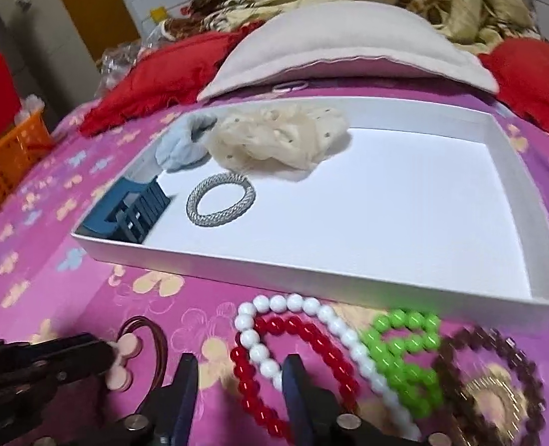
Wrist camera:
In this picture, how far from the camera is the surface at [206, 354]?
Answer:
About 151 mm.
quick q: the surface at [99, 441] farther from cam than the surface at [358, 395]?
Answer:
No.
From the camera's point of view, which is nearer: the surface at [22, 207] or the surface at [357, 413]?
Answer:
The surface at [357, 413].
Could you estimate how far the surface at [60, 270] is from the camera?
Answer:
About 239 mm.
